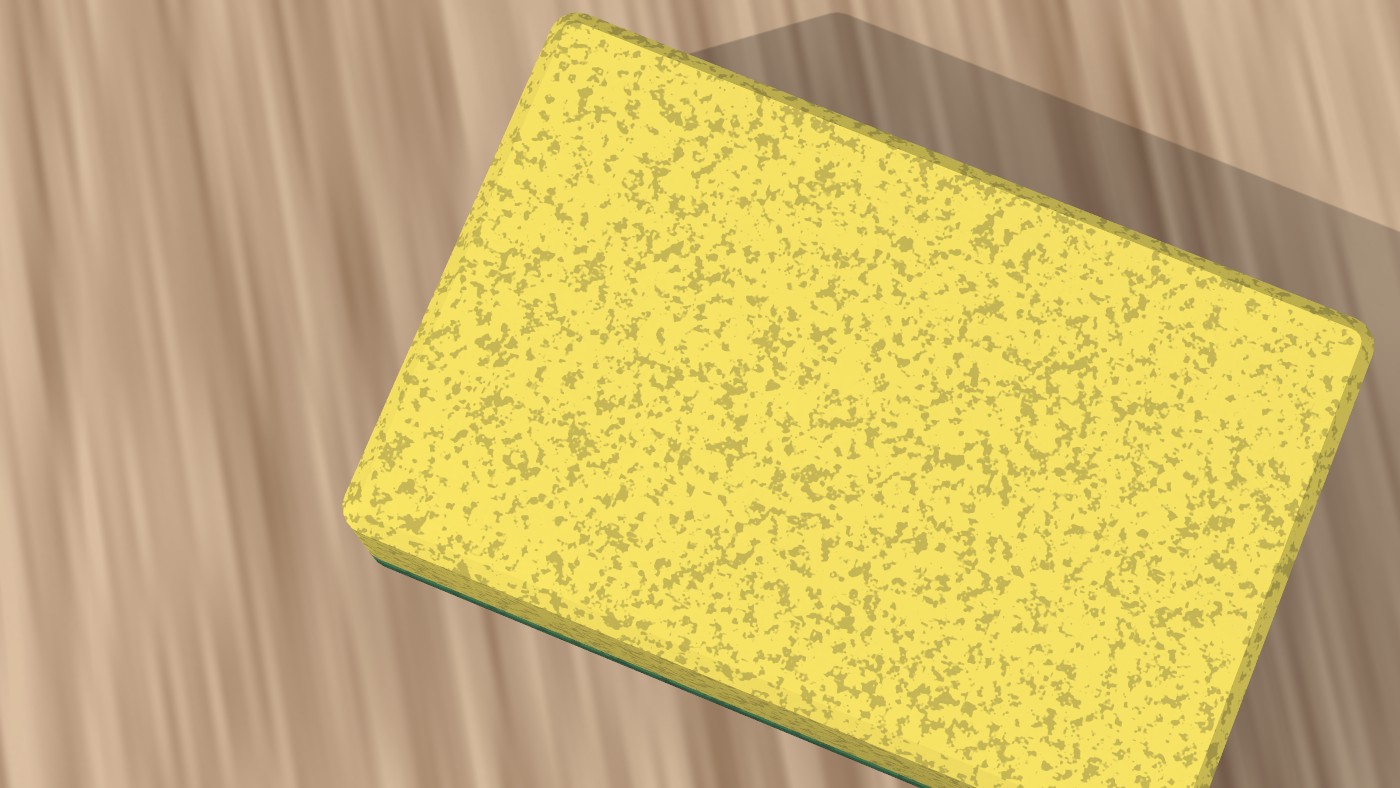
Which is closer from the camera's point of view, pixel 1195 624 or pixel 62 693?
pixel 1195 624

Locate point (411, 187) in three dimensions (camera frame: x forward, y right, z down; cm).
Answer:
(40.7, -3.9, -2.8)

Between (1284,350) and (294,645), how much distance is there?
13.3 cm

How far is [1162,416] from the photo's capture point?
0.368m

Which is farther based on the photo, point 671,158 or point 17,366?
point 17,366

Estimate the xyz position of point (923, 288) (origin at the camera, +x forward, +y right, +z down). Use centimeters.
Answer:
(37.1, 2.8, -1.3)

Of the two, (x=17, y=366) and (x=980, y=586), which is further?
(x=17, y=366)

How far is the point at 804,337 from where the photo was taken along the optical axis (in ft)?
1.213

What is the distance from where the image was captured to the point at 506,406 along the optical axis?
0.368 metres

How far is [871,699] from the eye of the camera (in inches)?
14.21

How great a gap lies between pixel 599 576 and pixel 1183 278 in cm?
8.1

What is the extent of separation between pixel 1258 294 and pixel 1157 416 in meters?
0.020

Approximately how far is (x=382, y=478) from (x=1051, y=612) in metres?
0.083

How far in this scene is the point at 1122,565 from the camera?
14.34 inches

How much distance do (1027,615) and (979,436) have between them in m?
0.023

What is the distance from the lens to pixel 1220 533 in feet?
1.197

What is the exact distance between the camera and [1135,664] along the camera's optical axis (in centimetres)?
36.2

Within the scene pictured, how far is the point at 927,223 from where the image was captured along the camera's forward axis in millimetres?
373

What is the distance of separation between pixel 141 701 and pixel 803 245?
0.348 feet

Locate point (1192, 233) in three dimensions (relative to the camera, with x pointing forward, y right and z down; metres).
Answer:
(0.406, 0.066, -0.022)

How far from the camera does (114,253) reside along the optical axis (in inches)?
15.96
